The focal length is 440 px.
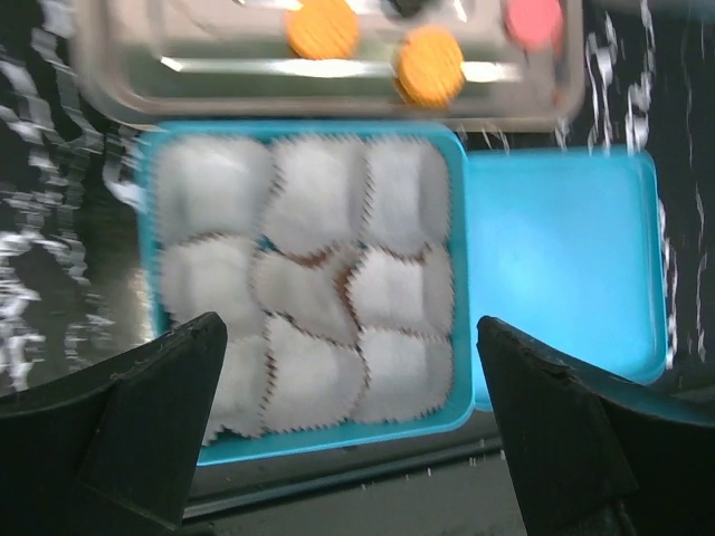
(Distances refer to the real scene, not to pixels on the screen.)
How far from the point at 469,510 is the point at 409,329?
0.526 ft

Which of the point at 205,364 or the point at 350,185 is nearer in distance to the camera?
the point at 205,364

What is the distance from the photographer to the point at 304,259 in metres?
0.27

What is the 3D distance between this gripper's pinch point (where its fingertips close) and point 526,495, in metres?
0.07

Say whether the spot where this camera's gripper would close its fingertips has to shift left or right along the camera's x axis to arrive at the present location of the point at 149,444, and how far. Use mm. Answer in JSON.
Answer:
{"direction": "left", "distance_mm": 44}

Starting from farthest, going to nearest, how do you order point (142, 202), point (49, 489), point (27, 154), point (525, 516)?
point (27, 154) > point (142, 202) > point (525, 516) > point (49, 489)

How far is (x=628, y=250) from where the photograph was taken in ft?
1.17

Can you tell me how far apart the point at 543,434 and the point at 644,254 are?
1.077 ft

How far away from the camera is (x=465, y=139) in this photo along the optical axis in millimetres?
322

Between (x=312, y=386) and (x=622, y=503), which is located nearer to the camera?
(x=622, y=503)

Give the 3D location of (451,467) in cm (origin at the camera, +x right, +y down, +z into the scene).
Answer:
(7.0, 14.8, 32.9)

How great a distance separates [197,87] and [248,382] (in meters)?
0.19

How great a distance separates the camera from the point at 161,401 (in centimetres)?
10.0

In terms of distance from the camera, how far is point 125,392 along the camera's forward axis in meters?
0.09

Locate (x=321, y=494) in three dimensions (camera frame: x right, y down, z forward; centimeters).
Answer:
(-2.7, 15.7, 30.7)

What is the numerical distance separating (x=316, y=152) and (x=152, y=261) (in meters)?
0.12

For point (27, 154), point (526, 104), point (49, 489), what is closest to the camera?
point (49, 489)

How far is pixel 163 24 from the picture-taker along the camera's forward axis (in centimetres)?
27.1

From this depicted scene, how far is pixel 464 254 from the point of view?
274 millimetres

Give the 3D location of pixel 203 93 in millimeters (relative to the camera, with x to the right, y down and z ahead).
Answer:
(-100, -115, 278)

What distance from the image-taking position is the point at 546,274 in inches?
13.35

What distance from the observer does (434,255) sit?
0.29 m

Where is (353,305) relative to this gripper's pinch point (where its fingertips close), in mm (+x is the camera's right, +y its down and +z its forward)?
(-2, 2, 130)

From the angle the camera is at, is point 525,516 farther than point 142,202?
No

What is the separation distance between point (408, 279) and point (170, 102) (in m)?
0.19

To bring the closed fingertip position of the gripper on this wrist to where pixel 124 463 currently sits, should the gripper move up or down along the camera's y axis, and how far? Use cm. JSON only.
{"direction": "down", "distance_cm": 1.8}

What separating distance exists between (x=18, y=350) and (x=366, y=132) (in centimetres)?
24.9
